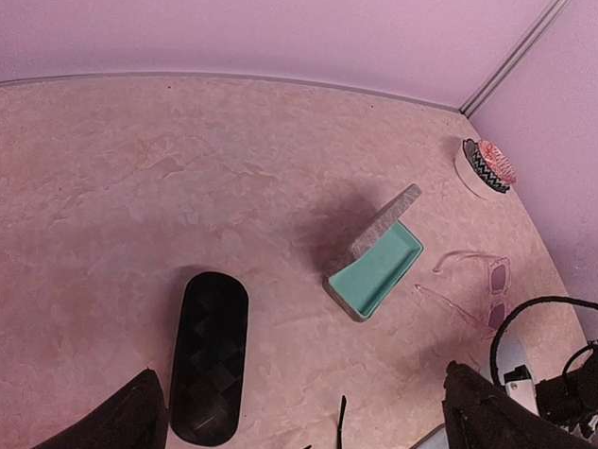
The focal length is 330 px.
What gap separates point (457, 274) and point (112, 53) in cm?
64.1

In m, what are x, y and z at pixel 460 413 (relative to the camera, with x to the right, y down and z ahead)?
(0.049, 0.057, 0.082)

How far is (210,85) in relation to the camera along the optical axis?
48.8 cm

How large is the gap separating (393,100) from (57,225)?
670mm

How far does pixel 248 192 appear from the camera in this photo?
40.8 centimetres

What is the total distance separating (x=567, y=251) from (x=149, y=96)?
3.100 ft

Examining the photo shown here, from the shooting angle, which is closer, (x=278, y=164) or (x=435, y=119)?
(x=278, y=164)

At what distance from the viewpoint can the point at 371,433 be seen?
301 mm

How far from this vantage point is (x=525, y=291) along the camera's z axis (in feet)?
1.72

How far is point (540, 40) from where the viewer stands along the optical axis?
0.62 meters

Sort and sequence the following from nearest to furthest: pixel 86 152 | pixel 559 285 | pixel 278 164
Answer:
pixel 86 152
pixel 278 164
pixel 559 285

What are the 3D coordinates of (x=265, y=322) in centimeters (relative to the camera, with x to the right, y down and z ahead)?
(-3.4, 10.0, 33.0)

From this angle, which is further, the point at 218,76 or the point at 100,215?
the point at 218,76

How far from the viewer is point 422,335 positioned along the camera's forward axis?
391mm

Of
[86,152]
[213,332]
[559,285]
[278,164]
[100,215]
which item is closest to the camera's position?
[213,332]

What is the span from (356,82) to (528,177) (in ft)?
1.70

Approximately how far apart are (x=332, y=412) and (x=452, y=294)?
0.839ft

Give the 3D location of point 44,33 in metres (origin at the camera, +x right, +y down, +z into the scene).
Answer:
(-0.373, -0.280, 0.332)

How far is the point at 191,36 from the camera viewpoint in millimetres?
455

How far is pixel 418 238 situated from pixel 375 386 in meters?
0.23

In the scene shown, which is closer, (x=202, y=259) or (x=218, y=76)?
(x=202, y=259)

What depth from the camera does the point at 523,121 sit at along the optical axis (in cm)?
72.0

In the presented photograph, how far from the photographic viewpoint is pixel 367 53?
0.60 m
